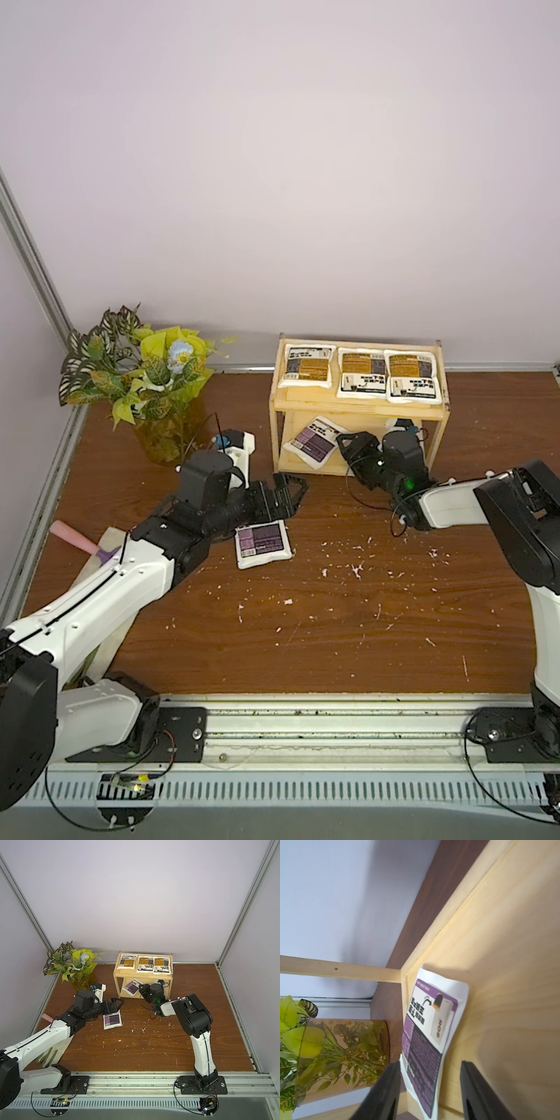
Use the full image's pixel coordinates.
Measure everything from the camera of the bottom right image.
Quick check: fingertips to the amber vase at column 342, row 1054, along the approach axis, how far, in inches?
Close to 6.1 in.
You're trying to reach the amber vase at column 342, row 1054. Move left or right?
The amber vase at column 342, row 1054? left.
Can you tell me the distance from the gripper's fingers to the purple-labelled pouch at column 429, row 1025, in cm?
Approximately 4.9 cm.
